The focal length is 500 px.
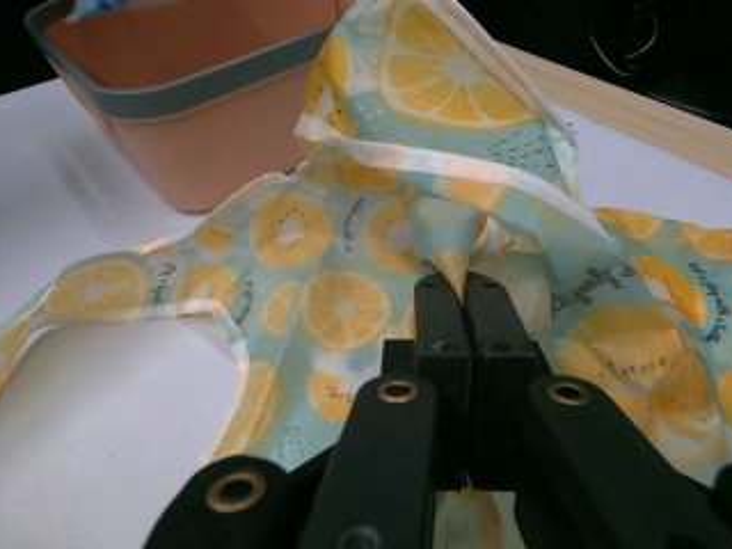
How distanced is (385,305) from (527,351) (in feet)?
0.57

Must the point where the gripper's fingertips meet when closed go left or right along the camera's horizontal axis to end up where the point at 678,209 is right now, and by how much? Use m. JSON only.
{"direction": "right", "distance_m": 0.176}

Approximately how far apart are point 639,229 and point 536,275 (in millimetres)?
152

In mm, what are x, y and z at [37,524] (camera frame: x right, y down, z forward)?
(-131, 101, 208)

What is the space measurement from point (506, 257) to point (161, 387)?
7.16 inches

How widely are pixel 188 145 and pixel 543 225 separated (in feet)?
0.76

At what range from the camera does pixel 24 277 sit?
0.32 m

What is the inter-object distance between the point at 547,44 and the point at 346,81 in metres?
1.45

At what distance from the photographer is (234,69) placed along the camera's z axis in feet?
0.92

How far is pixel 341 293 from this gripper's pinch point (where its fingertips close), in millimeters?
146

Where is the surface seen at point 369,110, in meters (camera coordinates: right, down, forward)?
(0.001, -0.050, 0.152)

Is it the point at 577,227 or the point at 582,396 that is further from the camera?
the point at 577,227

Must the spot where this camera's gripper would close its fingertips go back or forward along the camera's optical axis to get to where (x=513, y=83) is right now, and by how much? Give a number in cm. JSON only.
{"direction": "forward", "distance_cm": 2.7}

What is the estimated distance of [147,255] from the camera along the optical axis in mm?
290

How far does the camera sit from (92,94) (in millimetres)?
281

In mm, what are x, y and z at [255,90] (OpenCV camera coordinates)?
(-64, -108, 297)

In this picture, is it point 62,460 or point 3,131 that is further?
point 3,131

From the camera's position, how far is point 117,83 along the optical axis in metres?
0.42

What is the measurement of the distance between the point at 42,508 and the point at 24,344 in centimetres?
9.8

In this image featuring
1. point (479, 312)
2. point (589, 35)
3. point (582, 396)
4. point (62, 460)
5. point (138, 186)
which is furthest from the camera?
point (589, 35)

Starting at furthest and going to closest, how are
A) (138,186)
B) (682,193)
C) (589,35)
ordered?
(589,35) > (138,186) > (682,193)

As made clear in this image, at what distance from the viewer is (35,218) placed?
1.163 feet

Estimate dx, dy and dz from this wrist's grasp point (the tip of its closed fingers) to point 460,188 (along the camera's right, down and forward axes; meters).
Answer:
(0.009, -0.032, 0.023)

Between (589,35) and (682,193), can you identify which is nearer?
(682,193)

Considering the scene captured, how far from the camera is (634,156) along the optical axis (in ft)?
1.08

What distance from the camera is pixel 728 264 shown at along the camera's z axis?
0.798 ft

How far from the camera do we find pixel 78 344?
10.64 inches
